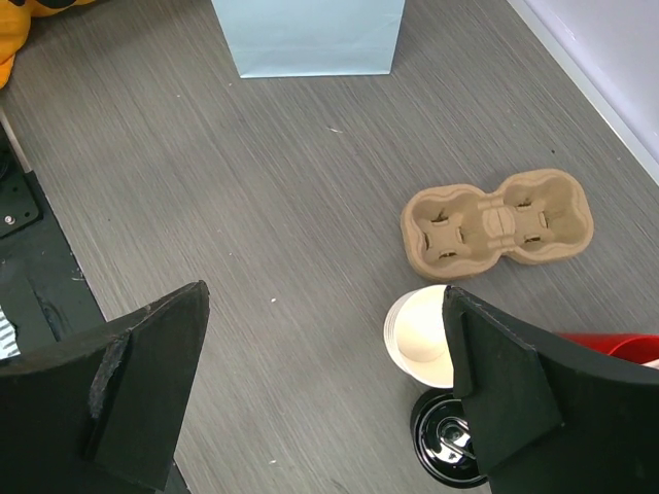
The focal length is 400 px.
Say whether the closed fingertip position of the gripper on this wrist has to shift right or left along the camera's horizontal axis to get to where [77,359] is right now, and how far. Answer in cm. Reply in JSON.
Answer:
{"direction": "left", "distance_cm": 4.5}

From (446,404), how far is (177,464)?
12.34 inches

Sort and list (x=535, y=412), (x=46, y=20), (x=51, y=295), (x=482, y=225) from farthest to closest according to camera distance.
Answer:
(x=46, y=20), (x=51, y=295), (x=482, y=225), (x=535, y=412)

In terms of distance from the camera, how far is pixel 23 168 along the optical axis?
21.06 inches

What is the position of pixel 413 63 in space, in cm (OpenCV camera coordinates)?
(11.6, -25.9, 56.8)

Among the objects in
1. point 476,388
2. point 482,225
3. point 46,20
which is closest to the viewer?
point 476,388

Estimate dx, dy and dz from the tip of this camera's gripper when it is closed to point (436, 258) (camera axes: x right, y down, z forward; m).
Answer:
(0.129, -0.003, 0.337)

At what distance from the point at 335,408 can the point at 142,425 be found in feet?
1.339

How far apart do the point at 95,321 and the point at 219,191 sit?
22.3cm

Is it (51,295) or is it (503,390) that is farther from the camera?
(51,295)

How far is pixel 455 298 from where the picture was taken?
0.133m

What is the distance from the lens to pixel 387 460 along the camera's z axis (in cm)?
46.3

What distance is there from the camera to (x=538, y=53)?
572mm

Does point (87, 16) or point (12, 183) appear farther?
point (87, 16)

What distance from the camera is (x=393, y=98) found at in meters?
0.556

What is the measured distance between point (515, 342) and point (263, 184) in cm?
47.1

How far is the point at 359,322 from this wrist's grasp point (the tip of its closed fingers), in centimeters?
35.6

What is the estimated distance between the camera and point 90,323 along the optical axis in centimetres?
49.4

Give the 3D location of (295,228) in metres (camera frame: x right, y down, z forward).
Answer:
(-0.046, -0.023, 0.519)

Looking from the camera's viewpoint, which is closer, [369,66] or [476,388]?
[476,388]

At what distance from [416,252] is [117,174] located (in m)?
0.402

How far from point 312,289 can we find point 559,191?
1.044 feet

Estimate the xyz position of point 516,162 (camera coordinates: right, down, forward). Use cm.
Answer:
(24.9, -11.3, 53.8)

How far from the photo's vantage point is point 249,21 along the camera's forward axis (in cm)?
45.9

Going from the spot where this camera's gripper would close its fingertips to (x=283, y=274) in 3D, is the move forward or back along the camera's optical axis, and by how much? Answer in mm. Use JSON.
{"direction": "forward", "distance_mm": 358}

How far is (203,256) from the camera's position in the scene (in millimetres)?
511

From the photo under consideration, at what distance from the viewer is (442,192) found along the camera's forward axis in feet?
1.513
